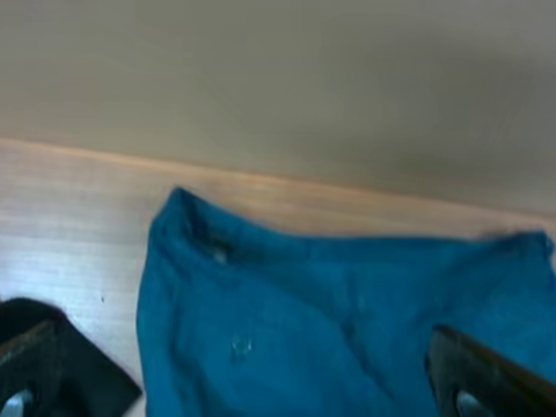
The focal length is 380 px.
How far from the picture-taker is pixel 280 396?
0.310 m

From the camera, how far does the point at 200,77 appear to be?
0.284 m

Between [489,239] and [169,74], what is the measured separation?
36.9 cm

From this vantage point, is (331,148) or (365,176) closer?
(331,148)

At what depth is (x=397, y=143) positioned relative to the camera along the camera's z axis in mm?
341

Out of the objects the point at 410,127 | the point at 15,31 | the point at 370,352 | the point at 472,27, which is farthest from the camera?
the point at 370,352

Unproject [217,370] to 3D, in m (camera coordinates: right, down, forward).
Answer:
(-0.051, 0.134, 0.308)

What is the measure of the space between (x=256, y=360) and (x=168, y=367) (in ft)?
0.242

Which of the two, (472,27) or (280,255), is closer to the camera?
(472,27)

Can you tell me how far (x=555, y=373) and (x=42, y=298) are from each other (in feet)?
1.607

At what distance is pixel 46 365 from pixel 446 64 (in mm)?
268

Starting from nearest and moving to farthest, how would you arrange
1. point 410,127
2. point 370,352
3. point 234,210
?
point 410,127
point 370,352
point 234,210

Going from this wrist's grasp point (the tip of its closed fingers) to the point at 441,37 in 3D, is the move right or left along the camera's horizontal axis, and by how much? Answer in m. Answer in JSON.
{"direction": "right", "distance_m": 0.106}

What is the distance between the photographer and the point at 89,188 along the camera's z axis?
387 mm

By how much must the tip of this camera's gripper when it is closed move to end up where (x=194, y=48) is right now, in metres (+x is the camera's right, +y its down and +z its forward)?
(-0.050, -0.145, 0.162)

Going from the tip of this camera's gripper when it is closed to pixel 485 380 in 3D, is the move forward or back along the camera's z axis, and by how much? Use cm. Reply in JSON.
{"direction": "back", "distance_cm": 1.9}

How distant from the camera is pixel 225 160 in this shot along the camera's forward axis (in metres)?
0.401

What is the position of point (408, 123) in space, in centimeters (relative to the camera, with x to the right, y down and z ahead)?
(10.5, -6.9, 31.3)

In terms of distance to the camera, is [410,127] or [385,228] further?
[385,228]

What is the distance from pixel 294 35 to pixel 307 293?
0.225 meters

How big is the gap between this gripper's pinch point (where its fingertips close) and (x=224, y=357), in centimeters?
23.9

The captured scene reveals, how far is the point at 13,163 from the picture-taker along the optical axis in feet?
1.269

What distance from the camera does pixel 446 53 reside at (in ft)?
0.799

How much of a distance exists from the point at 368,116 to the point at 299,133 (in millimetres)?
63

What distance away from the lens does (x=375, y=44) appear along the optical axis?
241mm

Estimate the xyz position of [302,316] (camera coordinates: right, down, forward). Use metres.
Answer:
(0.022, 0.096, 0.337)

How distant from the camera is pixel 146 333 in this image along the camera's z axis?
0.321 meters
